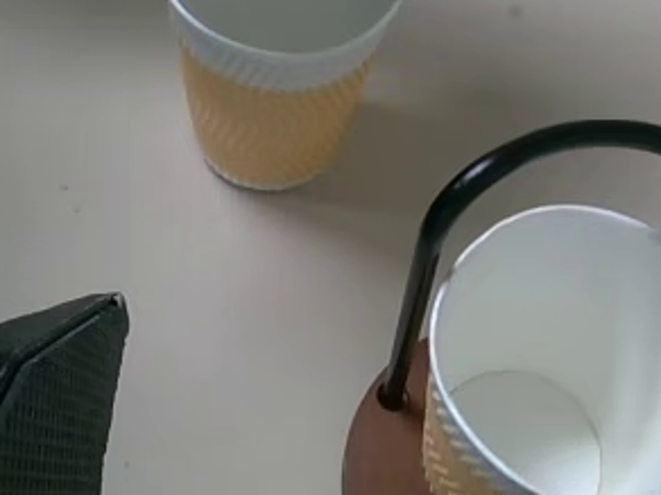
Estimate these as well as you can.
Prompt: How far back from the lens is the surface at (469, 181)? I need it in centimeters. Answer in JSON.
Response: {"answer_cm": 19}

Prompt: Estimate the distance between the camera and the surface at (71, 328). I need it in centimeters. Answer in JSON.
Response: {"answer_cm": 9}

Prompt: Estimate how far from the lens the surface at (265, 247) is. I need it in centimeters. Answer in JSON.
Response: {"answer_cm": 32}

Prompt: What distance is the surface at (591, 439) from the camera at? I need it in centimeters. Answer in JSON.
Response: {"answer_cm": 29}

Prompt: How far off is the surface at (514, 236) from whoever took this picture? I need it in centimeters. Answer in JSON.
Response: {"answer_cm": 22}

